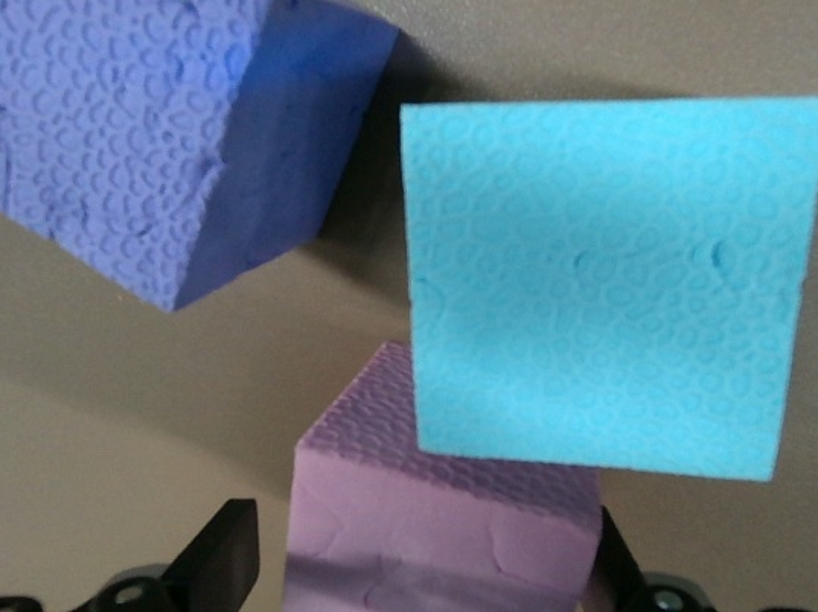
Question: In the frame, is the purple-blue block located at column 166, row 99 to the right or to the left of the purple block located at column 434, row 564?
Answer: left

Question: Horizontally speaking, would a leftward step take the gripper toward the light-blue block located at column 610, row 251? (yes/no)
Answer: no

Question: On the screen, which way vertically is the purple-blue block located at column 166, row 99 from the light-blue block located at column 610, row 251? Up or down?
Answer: up

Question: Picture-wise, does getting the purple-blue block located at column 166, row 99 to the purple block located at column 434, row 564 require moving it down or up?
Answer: down

